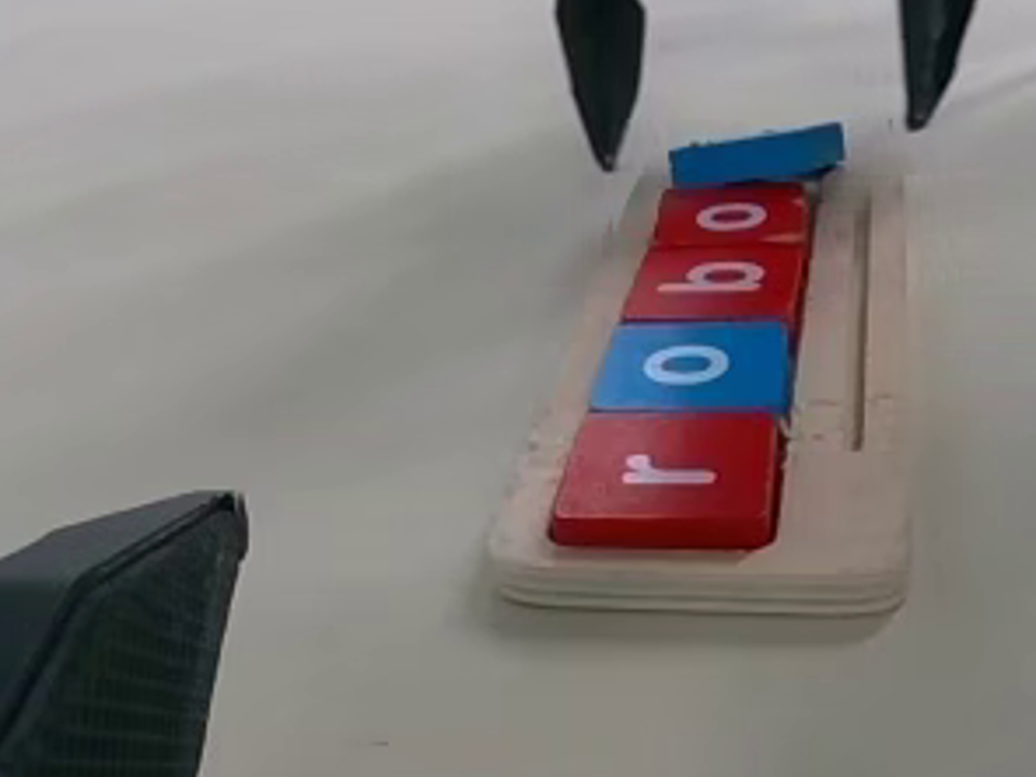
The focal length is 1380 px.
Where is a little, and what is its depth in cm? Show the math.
Pixel: (761, 155)
Edge pixels: (669, 173), (846, 147)
Size in pixels = sqrt((846 - 669)^2 + (173 - 147)^2) = 179 px
Real size ≈ 3.9 cm
Depth = focal length * real size / size in pixels = 1380 * 3.9 / 179 = 30.1 cm
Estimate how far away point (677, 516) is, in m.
0.19
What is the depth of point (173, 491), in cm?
24.1
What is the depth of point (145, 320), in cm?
30.1
